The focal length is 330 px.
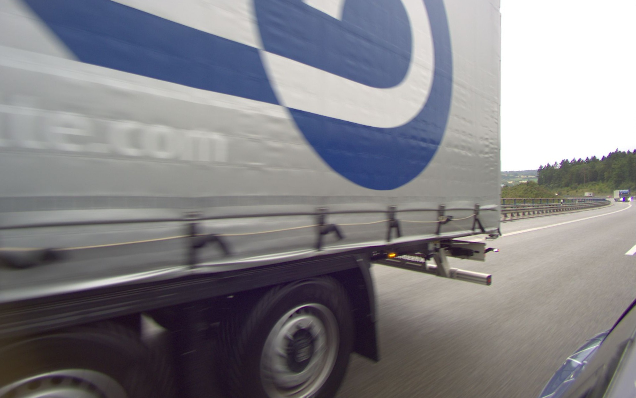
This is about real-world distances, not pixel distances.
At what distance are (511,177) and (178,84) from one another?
3.78 metres

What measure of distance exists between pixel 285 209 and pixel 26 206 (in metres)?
1.15

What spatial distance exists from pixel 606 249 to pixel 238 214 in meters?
11.5

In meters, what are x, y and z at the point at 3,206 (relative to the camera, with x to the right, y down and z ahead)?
(-1.01, 0.03, 1.07)

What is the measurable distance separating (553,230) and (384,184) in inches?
625

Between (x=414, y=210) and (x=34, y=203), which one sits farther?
(x=414, y=210)

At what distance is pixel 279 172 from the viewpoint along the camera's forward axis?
183cm

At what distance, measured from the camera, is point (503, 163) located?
154 inches

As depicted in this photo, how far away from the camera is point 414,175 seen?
2.73 meters

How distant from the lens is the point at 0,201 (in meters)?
1.06

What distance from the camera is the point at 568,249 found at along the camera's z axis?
9.36 metres

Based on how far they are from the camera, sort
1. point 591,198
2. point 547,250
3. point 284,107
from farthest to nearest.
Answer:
point 591,198 > point 547,250 > point 284,107

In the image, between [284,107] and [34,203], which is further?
[284,107]

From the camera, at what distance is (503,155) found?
3.93 meters

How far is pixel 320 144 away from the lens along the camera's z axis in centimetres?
208

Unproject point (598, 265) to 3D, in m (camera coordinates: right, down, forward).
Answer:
(6.17, 1.47, 7.13)

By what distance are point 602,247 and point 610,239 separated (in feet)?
7.91

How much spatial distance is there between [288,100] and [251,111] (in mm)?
216

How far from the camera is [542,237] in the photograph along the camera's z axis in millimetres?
12147

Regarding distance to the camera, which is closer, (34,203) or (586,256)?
(34,203)

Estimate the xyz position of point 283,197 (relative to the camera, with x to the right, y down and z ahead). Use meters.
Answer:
(-0.19, 0.01, 2.03)

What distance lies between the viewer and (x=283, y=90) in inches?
68.5

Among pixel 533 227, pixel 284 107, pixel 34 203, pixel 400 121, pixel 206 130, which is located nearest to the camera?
pixel 34 203
